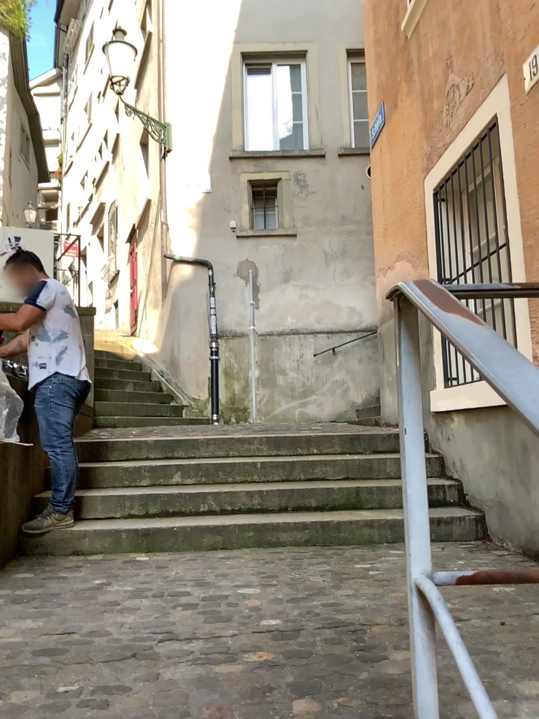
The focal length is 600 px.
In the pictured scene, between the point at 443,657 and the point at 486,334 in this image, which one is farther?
the point at 443,657

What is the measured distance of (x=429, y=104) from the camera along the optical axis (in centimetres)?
428

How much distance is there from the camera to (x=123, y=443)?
4.34 m

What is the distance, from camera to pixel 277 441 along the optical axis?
14.7 feet

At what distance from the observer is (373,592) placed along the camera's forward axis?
243cm

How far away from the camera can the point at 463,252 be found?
162 inches

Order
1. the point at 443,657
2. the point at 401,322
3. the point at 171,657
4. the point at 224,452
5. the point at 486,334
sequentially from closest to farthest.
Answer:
the point at 486,334 → the point at 401,322 → the point at 443,657 → the point at 171,657 → the point at 224,452

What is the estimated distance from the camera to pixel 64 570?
2.93 m

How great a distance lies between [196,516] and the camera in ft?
12.0

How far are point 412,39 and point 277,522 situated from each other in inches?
146

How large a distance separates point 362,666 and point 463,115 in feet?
10.5

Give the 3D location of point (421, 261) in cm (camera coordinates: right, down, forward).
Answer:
(118, -76, 471)

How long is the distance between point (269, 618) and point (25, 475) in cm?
184

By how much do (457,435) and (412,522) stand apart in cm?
308

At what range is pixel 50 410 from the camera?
3.42m

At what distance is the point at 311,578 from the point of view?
266cm

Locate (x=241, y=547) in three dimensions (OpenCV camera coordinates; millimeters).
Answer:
(-161, 1049, 3305)

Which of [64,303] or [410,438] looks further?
[64,303]

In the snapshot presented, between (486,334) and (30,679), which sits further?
(30,679)

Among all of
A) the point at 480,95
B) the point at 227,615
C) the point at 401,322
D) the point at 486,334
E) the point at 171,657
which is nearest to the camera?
the point at 486,334

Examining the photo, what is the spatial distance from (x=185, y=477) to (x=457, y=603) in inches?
87.8

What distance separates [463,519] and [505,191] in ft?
6.19

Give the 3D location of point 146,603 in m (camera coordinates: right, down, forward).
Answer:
(-0.49, 0.98, 2.37)
